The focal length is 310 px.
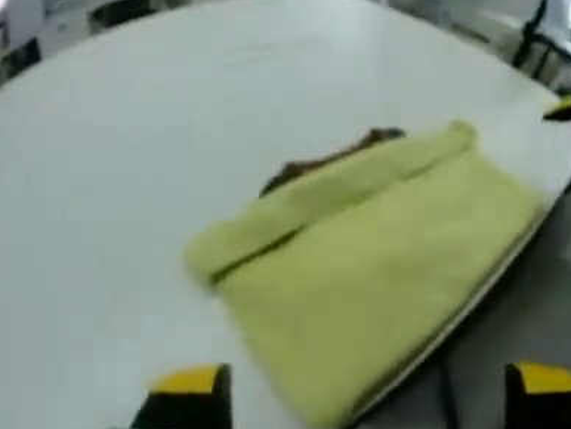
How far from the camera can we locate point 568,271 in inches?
9.16

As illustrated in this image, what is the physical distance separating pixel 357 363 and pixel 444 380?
0.07 metres

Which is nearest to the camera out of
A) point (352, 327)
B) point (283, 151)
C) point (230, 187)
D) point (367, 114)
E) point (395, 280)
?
point (352, 327)

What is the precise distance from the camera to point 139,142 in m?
0.36

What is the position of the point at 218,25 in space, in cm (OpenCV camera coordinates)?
(-20.1, -47.6, 69.5)

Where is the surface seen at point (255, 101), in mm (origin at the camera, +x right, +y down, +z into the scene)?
(-48, -155, 416)

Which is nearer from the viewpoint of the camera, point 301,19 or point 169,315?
point 169,315

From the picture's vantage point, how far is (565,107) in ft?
0.81

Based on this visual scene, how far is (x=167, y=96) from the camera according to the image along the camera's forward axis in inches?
17.14

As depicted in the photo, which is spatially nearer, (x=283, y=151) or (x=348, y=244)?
(x=348, y=244)

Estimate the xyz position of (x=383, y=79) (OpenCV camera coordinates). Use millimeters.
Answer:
(156, -235, 486)

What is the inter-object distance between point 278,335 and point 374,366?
0.07 metres

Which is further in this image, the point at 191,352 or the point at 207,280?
the point at 207,280

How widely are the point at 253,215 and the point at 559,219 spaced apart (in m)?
0.36

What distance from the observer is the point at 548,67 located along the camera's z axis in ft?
4.43

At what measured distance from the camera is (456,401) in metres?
0.17

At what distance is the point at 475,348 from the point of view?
19.5 centimetres

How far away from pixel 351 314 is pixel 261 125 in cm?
25.7

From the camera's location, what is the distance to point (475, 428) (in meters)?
0.15

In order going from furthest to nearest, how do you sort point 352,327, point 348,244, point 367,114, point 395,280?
point 367,114 → point 348,244 → point 395,280 → point 352,327

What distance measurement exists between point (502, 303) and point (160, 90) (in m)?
0.53

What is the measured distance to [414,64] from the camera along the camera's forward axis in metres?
0.55

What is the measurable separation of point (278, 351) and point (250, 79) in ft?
1.34
